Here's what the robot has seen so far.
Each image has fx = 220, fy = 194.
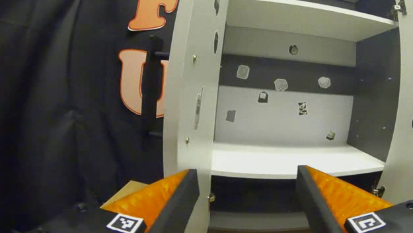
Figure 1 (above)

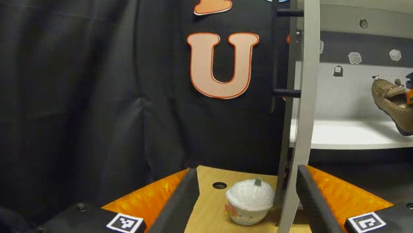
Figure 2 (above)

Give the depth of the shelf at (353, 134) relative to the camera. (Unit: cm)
45.7 cm
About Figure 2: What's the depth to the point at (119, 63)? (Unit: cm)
96.1 cm
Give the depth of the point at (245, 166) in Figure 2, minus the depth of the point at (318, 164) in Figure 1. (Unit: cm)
54.7 cm
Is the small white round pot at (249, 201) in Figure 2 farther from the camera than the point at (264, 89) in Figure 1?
Nope
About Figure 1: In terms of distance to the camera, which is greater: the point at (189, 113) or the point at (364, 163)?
The point at (364, 163)
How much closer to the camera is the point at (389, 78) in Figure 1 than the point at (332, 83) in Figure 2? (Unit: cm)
25.3 cm
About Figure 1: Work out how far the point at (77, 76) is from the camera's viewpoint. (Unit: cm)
94.0 cm
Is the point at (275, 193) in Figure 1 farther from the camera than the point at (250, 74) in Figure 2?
Nope
